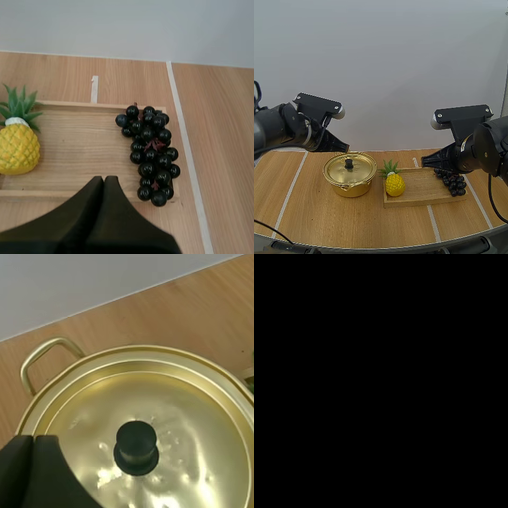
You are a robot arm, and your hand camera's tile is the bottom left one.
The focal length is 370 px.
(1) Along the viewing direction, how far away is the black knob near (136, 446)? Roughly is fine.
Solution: 0.22 m
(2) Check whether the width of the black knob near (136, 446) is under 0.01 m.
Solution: no
